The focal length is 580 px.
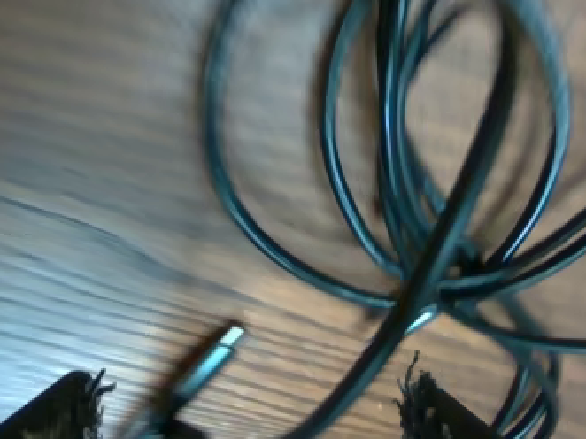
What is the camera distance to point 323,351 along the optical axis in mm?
205

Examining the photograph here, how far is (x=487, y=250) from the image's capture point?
20.6cm

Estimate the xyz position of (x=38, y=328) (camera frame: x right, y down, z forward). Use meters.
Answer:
(-0.077, 0.033, 0.171)

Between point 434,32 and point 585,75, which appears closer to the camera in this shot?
point 434,32

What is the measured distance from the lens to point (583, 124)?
0.196m

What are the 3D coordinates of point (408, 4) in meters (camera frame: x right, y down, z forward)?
(0.032, -0.060, 0.161)

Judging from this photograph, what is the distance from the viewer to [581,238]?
21.2 cm

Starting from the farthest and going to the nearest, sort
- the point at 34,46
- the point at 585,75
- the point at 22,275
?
1. the point at 585,75
2. the point at 22,275
3. the point at 34,46

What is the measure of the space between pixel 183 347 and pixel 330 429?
7.0 cm

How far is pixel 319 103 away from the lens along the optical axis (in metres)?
0.167

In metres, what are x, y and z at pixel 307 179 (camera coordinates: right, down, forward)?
(0.004, -0.012, 0.176)

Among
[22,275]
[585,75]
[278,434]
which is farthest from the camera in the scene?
[278,434]

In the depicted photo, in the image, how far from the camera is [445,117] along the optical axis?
180 mm

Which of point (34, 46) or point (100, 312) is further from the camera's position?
point (100, 312)

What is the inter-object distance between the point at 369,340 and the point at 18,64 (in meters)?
0.144

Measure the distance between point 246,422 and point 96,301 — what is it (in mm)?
74

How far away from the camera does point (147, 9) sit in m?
0.143

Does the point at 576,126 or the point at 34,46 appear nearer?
the point at 34,46

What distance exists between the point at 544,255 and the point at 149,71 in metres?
0.150

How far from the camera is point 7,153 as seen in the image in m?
0.148

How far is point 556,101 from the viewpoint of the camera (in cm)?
18.9

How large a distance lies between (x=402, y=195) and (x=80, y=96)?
0.099m

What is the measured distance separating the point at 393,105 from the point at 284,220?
0.156 feet
